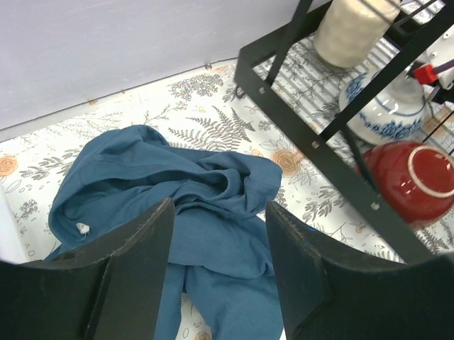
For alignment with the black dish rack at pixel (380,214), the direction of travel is right.
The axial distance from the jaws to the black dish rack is 7.7 cm.
